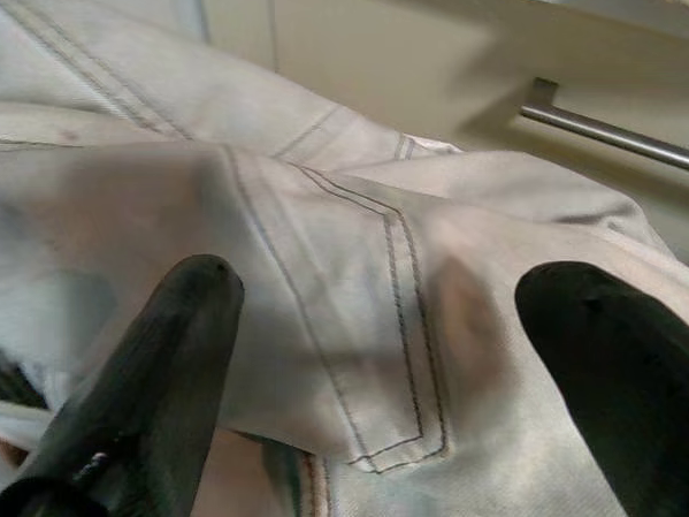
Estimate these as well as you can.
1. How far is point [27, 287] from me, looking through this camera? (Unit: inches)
5 inches, roughly.
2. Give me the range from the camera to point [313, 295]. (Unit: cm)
Depth: 12 centimetres.
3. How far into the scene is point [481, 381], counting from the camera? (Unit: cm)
About 11 centimetres from the camera.
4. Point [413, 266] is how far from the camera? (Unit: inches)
The depth is 5 inches.
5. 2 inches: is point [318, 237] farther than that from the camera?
yes
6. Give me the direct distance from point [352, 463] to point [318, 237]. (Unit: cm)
They're about 6 centimetres apart.
